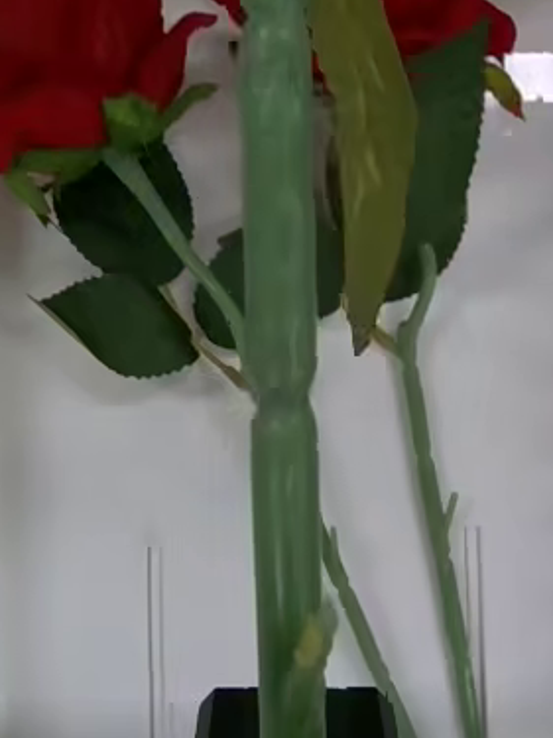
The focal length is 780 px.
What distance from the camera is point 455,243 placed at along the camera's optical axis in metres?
0.244

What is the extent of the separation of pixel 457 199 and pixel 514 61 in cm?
7.5

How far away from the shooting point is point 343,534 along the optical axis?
26.7cm

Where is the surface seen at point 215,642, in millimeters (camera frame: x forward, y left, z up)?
(266, 21, -92)

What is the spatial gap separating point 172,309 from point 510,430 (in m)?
0.122

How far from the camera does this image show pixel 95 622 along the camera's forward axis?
26.5cm

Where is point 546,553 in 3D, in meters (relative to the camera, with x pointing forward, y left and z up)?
(0.265, -0.092, -0.063)

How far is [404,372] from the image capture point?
0.264 meters

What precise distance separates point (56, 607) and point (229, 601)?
0.058m

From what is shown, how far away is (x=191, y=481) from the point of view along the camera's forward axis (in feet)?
0.873

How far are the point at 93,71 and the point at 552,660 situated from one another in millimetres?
237

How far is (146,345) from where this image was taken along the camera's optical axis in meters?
0.246

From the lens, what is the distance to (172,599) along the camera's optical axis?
266 millimetres

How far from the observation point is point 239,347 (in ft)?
0.840
